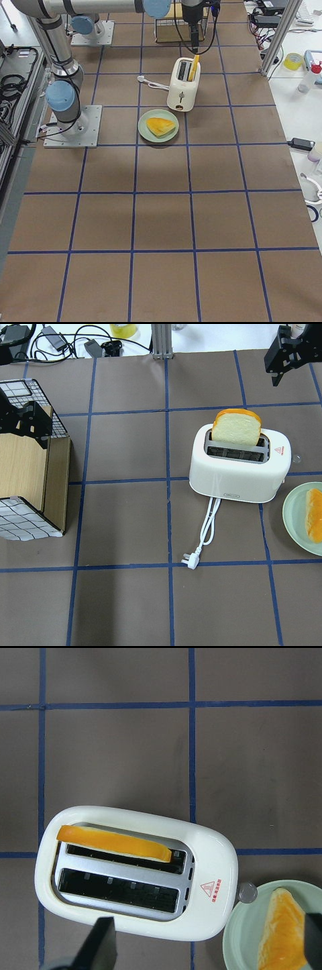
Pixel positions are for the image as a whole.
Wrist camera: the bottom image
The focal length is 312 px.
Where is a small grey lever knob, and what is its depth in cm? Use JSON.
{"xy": [246, 893], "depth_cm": 35.3}
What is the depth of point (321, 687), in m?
0.499
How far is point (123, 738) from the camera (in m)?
0.499
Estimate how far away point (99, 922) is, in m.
0.138
